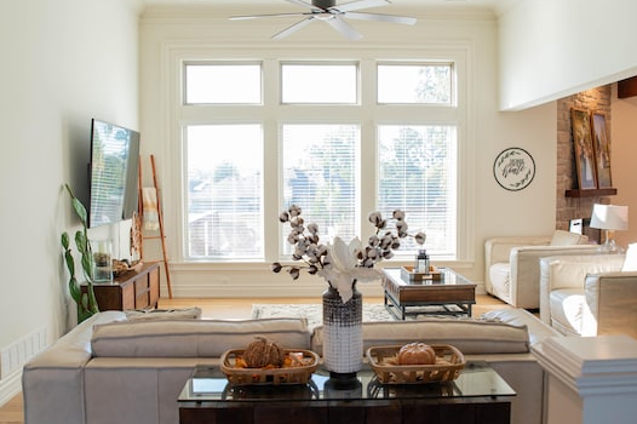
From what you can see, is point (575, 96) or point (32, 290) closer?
point (32, 290)

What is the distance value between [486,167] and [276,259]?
113 inches

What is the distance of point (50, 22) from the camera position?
14.8 feet

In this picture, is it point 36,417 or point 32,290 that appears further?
point 32,290

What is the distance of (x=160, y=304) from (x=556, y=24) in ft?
17.1

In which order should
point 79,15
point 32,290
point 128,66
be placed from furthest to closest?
point 128,66 → point 79,15 → point 32,290

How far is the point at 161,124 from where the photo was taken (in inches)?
275

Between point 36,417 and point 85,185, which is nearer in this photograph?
point 36,417

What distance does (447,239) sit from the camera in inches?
287

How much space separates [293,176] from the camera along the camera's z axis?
7138mm

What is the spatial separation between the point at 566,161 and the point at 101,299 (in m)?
5.74

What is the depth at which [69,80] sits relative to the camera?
485cm

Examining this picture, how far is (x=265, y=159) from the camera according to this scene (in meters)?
7.04

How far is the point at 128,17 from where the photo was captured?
653 centimetres

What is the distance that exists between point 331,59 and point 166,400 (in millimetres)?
5480

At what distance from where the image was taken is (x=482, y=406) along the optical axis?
1.93 meters

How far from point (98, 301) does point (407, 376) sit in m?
3.56

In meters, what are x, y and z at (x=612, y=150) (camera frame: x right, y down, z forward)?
(4.16, -0.87, 8.08)

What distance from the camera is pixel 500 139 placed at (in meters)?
7.17

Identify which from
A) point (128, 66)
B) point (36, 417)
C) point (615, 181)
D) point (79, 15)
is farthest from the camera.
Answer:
point (615, 181)

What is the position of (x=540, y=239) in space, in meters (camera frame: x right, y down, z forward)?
(2.74, 0.34, 7.07)

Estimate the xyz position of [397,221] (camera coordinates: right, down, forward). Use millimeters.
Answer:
(290, 33, 2103)

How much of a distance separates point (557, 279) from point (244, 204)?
372 cm
